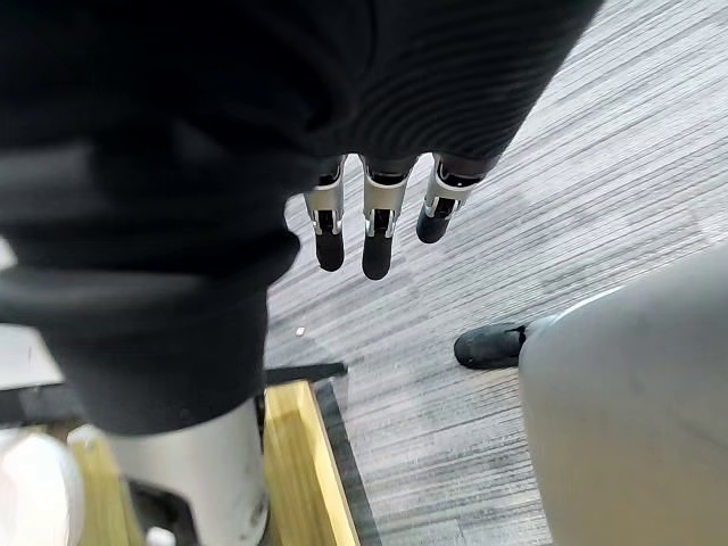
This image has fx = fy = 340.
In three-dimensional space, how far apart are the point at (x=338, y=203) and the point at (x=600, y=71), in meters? Somewhere around 0.629 meters.
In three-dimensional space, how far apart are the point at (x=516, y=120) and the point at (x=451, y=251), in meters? Somewhere around 0.528 meters.
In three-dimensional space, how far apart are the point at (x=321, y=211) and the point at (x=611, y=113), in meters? Somewhere around 0.599 meters.
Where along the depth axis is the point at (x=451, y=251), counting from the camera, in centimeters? Maybe 58.8 centimeters.
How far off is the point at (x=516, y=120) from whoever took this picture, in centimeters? About 7.6 centimeters from the camera.
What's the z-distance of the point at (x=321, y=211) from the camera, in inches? 5.5 inches or so.
